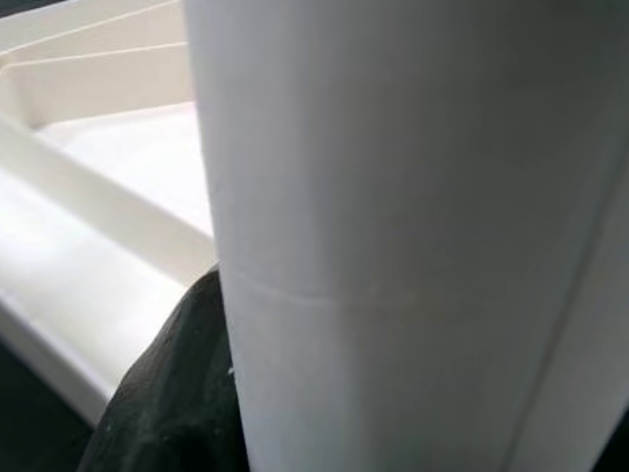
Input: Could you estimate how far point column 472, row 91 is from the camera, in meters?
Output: 0.046
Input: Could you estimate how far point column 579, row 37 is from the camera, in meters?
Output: 0.043
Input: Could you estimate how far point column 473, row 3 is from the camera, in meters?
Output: 0.043
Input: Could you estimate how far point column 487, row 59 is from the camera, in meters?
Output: 0.044
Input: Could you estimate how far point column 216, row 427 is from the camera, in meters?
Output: 0.058
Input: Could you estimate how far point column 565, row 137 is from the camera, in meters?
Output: 0.047
